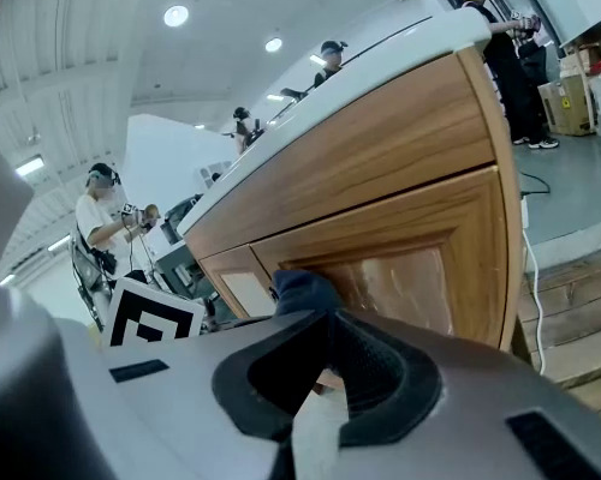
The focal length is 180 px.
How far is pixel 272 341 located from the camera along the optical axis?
0.253ft

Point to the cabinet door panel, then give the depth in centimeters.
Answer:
(402, 267), 15.1 centimeters

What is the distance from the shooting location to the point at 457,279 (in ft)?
0.395

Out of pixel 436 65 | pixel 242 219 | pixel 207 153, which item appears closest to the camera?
pixel 436 65

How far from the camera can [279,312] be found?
0.190 meters

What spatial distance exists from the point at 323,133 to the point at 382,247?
10.7 centimetres

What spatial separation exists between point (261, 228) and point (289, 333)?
161mm

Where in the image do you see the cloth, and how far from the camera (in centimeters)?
(302, 289), 19.9 centimeters

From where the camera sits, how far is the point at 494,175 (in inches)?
2.72

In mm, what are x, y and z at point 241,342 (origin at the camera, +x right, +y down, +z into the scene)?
(-27, 45, 76)

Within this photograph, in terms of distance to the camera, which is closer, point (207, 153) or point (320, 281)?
point (320, 281)

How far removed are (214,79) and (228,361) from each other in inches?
251.99

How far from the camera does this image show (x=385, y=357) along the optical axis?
0.209ft

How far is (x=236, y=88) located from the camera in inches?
172.35

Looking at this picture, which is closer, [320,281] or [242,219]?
[320,281]

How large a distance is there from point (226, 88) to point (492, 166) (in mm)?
6598

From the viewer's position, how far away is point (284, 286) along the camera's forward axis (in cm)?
20.7

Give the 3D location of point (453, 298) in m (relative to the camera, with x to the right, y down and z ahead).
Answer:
(0.141, 0.060, 0.132)

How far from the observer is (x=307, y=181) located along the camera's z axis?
0.155 metres
